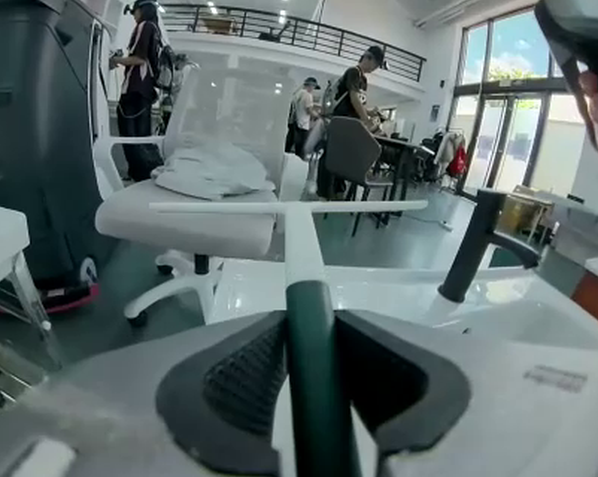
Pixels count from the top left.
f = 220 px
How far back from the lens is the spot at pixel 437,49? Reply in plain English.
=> 3806 mm, roughly.
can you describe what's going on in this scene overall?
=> A gripper with black textured fingers is holding a T-shaped tool with a dark green handle near a white sink. Behind it is a bright, open room with a light-coloured office chair, a large dark bin and a few people standing around. There's a railed upper level at the back and tall windows on the right.
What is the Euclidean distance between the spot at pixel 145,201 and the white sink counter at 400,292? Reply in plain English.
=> Best guess: 572 mm.
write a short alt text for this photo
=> A gripper holds a dark-handled, T-shaped tool in front of a white sink, with an office chair and people in the background.
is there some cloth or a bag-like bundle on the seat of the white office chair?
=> yes, a pale crumpled bundle
